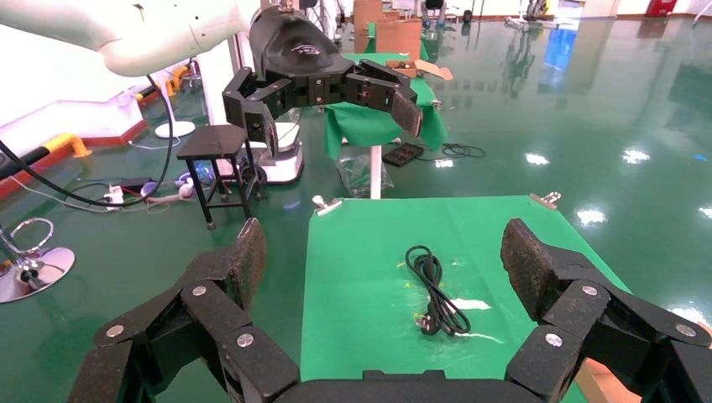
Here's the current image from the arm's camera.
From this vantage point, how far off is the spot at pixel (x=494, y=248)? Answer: Approximately 778 millimetres
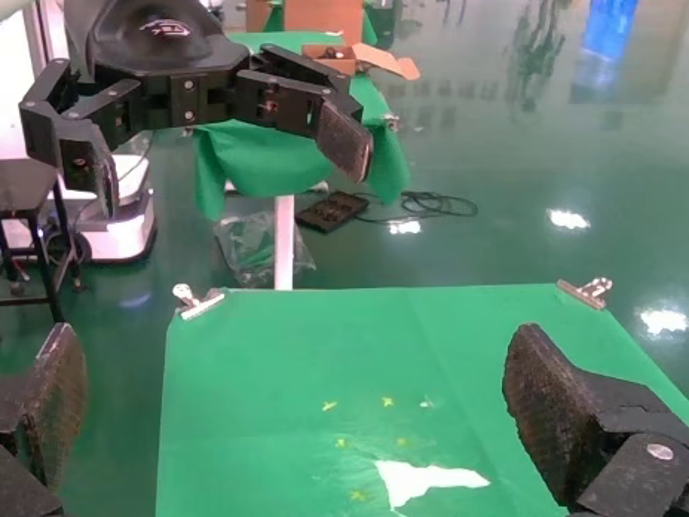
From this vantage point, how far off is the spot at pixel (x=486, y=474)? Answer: Approximately 669 millimetres
